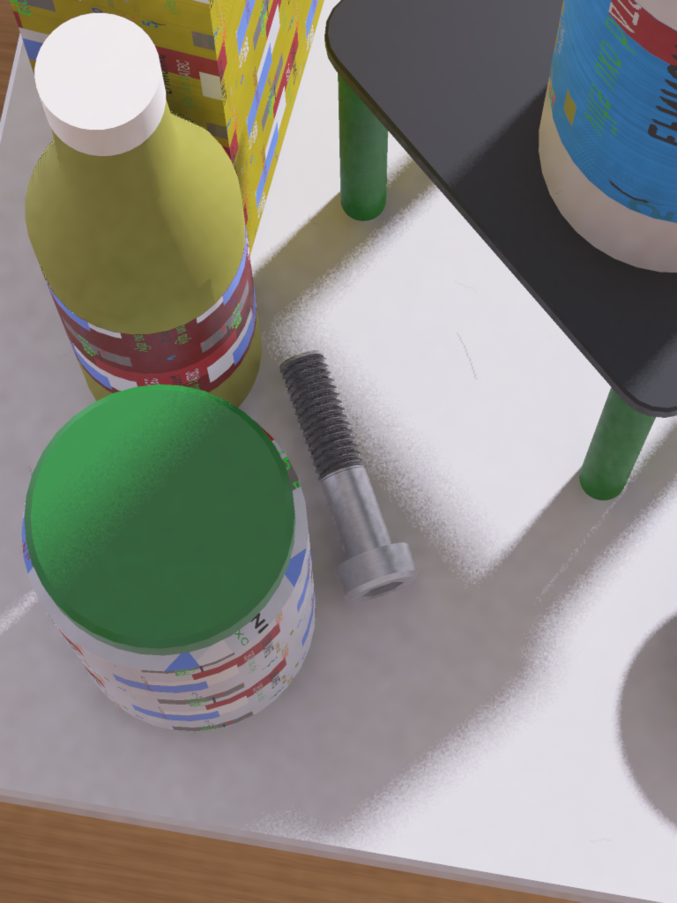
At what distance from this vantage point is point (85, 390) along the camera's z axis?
2.608 ft

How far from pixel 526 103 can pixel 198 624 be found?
179 mm

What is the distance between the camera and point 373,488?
786 mm

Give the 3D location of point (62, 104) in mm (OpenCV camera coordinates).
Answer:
(-66, -83, 572)

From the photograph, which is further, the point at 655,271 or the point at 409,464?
the point at 409,464

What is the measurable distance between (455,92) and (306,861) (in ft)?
2.967

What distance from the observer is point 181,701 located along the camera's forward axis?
2.289ft

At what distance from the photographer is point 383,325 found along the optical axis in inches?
31.47

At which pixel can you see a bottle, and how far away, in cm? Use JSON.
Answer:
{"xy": [138, 221], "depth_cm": 62.7}

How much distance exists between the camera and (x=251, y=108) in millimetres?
723

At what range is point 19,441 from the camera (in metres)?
0.791

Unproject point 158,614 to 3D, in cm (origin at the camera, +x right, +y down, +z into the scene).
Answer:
(-4.7, 4.2, 62.8)

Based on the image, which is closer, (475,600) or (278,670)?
(278,670)

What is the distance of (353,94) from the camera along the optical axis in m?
0.705

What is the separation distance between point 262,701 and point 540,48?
218 mm

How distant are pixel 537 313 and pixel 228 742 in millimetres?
175

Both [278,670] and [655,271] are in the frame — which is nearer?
[655,271]

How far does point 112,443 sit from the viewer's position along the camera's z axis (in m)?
0.640
